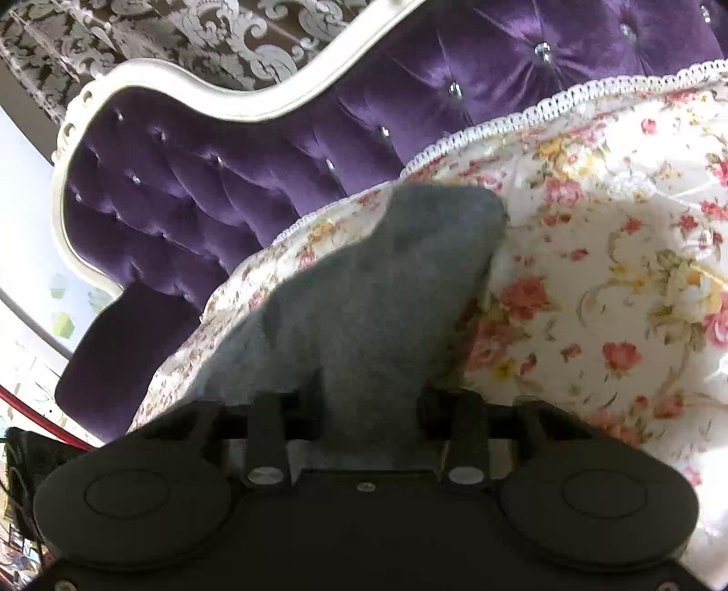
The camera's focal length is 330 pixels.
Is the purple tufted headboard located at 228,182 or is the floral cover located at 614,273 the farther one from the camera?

the purple tufted headboard

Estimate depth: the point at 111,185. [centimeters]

about 47.2 centimeters

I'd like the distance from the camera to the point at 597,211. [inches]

about 5.2 inches

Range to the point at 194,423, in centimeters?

about 6.9 centimeters

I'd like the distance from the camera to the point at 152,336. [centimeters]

about 54.2 centimeters

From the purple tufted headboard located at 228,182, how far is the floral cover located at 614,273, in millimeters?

about 496 millimeters

